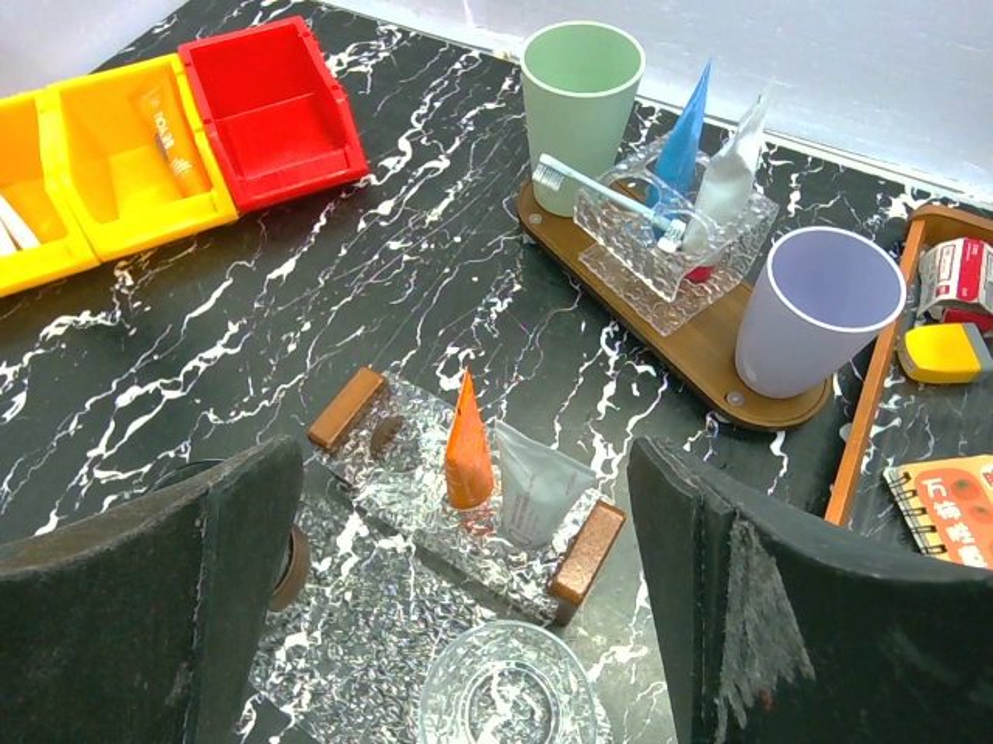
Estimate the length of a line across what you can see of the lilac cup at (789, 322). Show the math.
True size: about 11.4 cm
Edge pixels: (737, 370), (875, 244)
Size in pixels = sqrt((875 - 737)^2 + (370 - 244)^2) = 187 px
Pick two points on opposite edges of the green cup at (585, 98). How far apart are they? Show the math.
True size: about 7.6 cm
Edge pixels: (523, 90), (631, 104)
Size in pixels = sqrt((631 - 523)^2 + (104 - 90)^2) = 109 px
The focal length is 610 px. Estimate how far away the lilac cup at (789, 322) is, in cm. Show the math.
Distance from the camera = focal length * true size / size in pixels = 610 * 11.4 / 187 = 37.2 cm
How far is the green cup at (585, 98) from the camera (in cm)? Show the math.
Distance from the camera = focal length * true size / size in pixels = 610 * 7.6 / 109 = 42.5 cm
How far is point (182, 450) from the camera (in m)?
0.45
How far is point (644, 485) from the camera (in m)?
0.14
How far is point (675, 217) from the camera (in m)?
0.42
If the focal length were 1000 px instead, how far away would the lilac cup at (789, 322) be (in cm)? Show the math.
Distance from the camera = focal length * true size / size in pixels = 1000 * 11.4 / 187 = 61.0 cm
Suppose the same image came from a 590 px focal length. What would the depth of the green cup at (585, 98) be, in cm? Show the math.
Distance from the camera = focal length * true size / size in pixels = 590 * 7.6 / 109 = 41.1 cm
